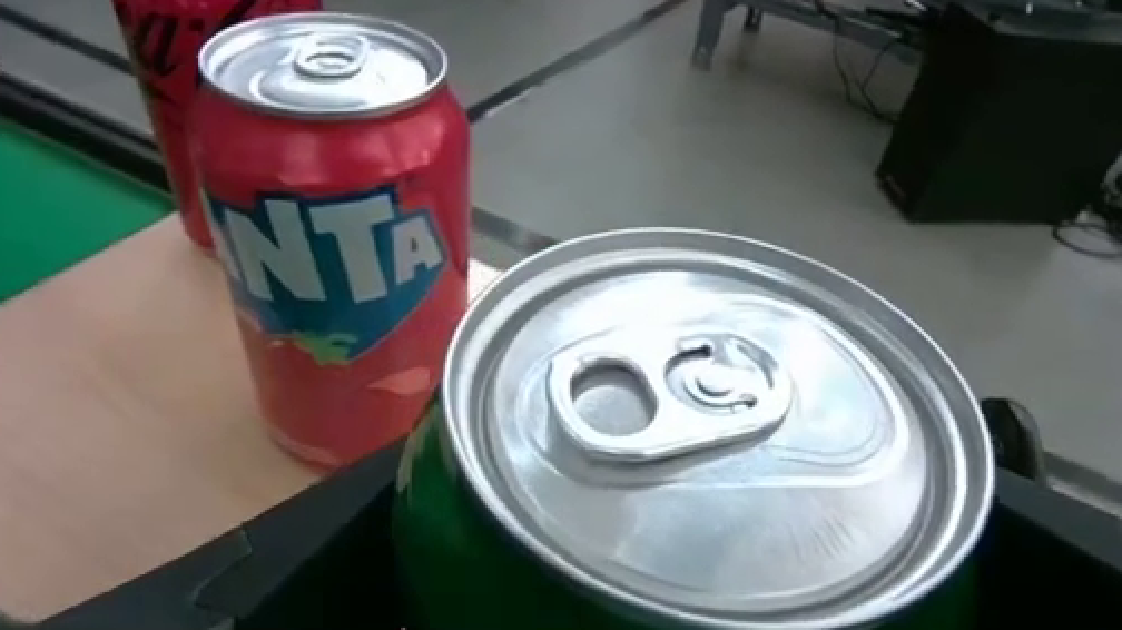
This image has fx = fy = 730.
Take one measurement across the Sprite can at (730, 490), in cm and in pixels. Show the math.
True size: about 6.3 cm
Edges: (395, 490), (991, 490)
Size in pixels = 991 - 395 = 596 px
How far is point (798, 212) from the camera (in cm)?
209.9
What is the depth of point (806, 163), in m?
2.317
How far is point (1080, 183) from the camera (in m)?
2.169
